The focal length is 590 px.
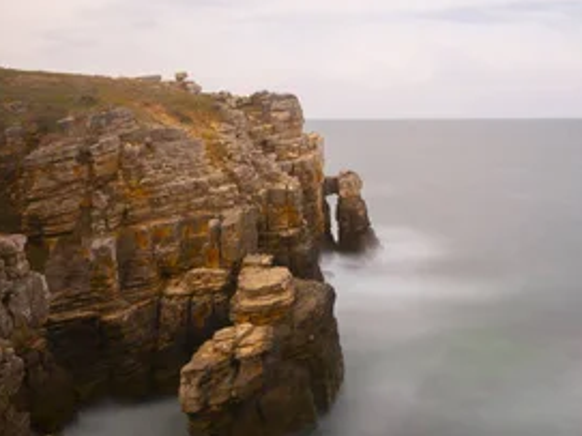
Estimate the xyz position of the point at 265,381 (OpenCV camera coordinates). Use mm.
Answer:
(-906, 7553, 29126)

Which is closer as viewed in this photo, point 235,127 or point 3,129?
point 3,129

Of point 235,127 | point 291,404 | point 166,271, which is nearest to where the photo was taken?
point 291,404

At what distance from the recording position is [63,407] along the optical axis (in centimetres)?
3056

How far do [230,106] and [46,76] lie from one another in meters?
14.4

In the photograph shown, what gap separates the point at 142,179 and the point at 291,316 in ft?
41.3

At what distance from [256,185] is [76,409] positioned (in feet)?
53.1

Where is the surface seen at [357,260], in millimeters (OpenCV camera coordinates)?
(7081, 4303, 60473)

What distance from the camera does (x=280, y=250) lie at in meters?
40.6

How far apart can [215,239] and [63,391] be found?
999cm

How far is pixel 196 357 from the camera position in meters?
28.5

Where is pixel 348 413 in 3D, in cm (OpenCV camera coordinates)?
(334, 1040, 3243)

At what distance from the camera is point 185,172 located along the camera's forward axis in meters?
37.8

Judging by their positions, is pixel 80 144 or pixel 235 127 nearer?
pixel 80 144

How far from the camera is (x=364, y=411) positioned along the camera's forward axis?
3270 centimetres

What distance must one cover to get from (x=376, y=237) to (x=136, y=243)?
3984cm

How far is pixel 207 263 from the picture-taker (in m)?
34.7

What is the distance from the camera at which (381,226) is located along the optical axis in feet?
259

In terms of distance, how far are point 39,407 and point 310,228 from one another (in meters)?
23.5

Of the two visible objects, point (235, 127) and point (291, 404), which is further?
point (235, 127)

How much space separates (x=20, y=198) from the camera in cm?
3534

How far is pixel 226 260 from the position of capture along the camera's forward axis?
34.7 metres

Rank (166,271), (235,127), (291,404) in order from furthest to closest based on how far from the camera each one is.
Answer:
1. (235,127)
2. (166,271)
3. (291,404)
